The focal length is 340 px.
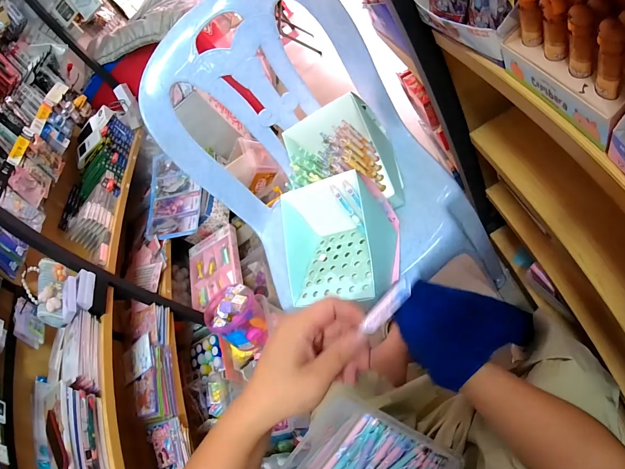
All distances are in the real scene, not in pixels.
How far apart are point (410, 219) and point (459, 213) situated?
95 millimetres

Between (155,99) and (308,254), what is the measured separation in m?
0.43

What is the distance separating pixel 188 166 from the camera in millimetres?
646

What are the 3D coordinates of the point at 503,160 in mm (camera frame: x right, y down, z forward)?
(273, -104, 430)

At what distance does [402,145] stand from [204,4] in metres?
0.50

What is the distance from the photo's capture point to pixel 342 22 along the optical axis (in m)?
0.53

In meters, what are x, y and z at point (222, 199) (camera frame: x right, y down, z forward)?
(-0.191, -0.069, 0.705)

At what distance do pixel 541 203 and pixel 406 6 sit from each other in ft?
1.03

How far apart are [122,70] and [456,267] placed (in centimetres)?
157.7

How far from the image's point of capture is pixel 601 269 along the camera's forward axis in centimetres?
29.9

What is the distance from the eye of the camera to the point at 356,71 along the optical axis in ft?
1.98

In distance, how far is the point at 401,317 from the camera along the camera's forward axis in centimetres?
34.4

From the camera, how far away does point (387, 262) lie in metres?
0.50

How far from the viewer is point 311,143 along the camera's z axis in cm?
58.9

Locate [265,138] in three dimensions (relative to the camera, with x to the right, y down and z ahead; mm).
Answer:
(-104, -201, 710)

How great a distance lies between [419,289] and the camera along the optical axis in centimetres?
34.7

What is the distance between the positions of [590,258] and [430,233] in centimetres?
25.2

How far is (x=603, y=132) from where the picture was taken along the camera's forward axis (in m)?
0.16
